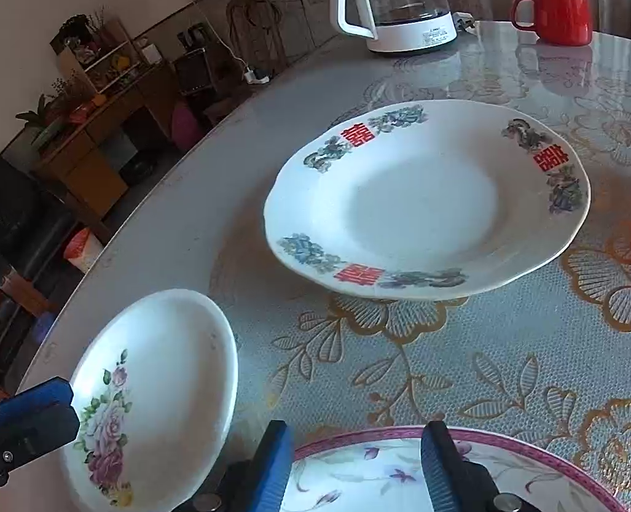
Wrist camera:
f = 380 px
Taking the pink-rimmed plate at (517,453) as the closer one, how much farther is pixel (271,10)? Tell me briefly.

About 174.9 cm.

When you look at this picture and think about how far things are from the camera, which would you say is nearer, pixel (443,22) or the red-lettered plate at (425,196)? Tell me briefly.

Looks like the red-lettered plate at (425,196).

What's the depth of pixel (521,231) in this frame? Tell me briefly.

Estimated at 18.9 cm.

How far away from the viewer does pixel (377,367) sit? Tell me briefly.

Roughly 18.2 cm from the viewpoint.

Pixel (330,250) to the red-lettered plate at (425,196), how far? Tell me briefly.

Close to 8.7 cm.

Give me the direct distance from the pink-rimmed plate at (517,453) to pixel (521,231). Tell me briefly.

Close to 13.0 cm.

how far past pixel (265,464) is pixel (558,347), depth-wise
Tell me briefly.

About 7.2 cm.

Need depth of pixel (330,250) from the camera. Tell me briefly.

Pixel (330,250) sits about 21.6 cm away.

